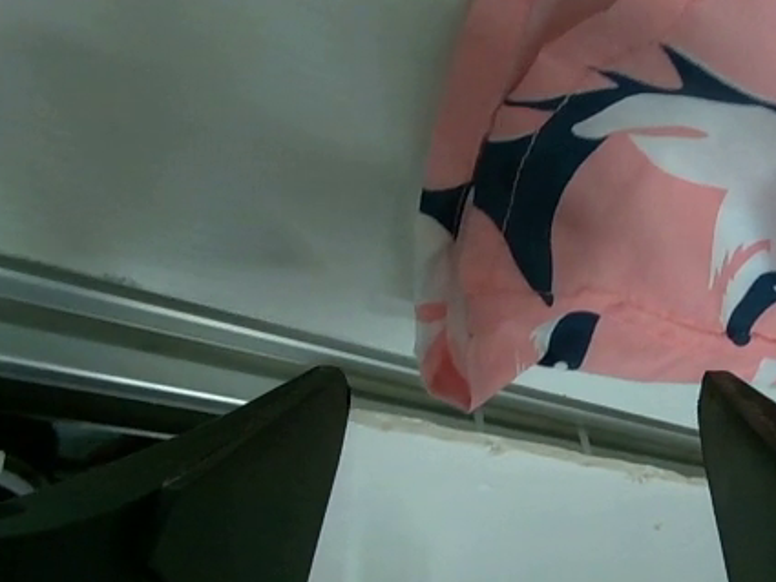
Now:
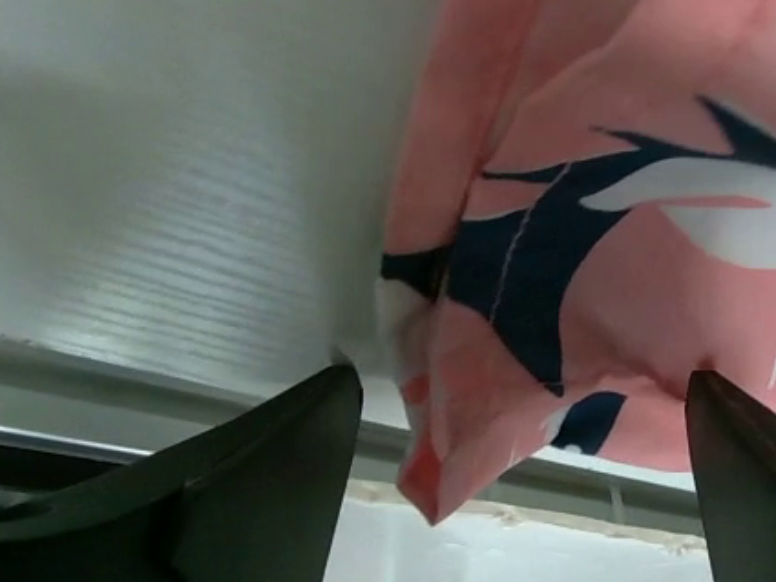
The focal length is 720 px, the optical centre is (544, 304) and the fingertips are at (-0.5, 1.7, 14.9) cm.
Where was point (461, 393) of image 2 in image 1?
[478, 296]
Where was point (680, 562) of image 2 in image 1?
[642, 493]
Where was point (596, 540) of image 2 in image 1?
[569, 470]
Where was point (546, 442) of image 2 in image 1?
[538, 358]
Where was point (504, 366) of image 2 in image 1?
[510, 274]
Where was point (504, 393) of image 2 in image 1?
[510, 299]
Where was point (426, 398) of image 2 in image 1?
[445, 315]
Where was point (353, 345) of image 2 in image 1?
[385, 282]
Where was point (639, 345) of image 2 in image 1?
[612, 261]
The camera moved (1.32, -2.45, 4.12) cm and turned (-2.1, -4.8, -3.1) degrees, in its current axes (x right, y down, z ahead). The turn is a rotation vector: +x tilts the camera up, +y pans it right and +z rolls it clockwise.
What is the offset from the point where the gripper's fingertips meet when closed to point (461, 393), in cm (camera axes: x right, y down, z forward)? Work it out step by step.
Match in image 1: (478, 296)
Lens distortion: small
Without the rotation = (478, 296) rotated by (2.1, 4.8, 3.1) degrees = (540, 268)
Disparity in y = 268 - 393 = -125 px
Pixels from centre = 268 - 304 = -36 px
Depth = (focal length * move down - pixels from centre * move ahead) / disparity = (720 * (-2.45) - (-36) * 4.12) / (-125) = (-1764 - (-148.32)) / (-125) = -1615.68 / (-125) = 12.9 cm
Right of the camera = (x - centre x) * depth / focal length = (461 - 544) * 12.9 / 720 = -1.5 cm
Down from the camera = (y - centre y) * depth / focal length = (393 - 304) * 12.9 / 720 = 1.6 cm
From the fingertips = (right, down, depth) - fingertips = (-1.5, 1.6, 12.9) - (-0.5, 1.7, 14.9) = (-1.0, -0.1, -2.0) cm
Between the fingers? maybe
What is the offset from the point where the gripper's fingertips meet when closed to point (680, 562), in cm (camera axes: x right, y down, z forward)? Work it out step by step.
Match in image 1: (642, 493)
Lens distortion: small
Without the rotation = (642, 493) rotated by (2.1, 4.8, 3.1) degrees = (693, 474)
Disparity in y = 474 - 562 = -88 px
Pixels from centre = 474 - 304 = 170 px
Depth = (focal length * move down - pixels from centre * move ahead) / disparity = (720 * (-2.45) - 170 * 4.12) / (-88) = (-1764 - 700.4) / (-88) = -2464.4 / (-88) = 28.0 cm
Right of the camera = (x - centre x) * depth / focal length = (680 - 544) * 28.0 / 720 = 5.3 cm
Down from the camera = (y - centre y) * depth / focal length = (562 - 304) * 28.0 / 720 = 10.0 cm
From the fingertips = (right, down, depth) - fingertips = (5.3, 10.0, 28.0) - (-0.5, 1.7, 14.9) = (5.8, 8.3, 13.1) cm
Between the fingers? no
